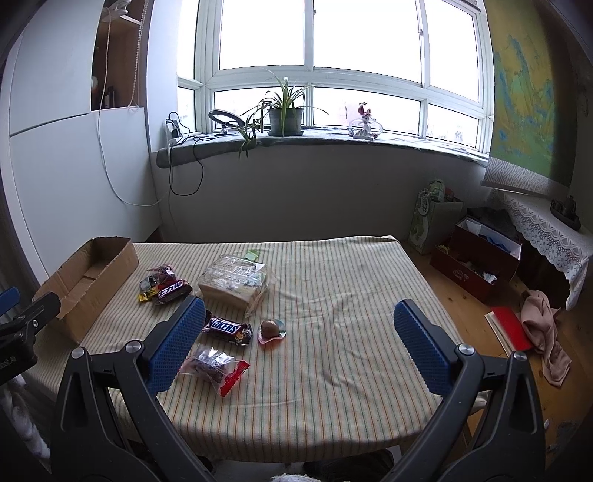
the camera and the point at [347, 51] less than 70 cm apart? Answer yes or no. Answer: No.
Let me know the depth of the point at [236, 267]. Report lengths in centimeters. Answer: 36.7 cm.
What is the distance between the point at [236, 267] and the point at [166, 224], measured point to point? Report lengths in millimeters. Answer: 712 mm.
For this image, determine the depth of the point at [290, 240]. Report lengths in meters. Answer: 0.937 m.
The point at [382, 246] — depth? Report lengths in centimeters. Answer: 49.1 cm.
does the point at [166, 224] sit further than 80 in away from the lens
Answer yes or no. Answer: No.
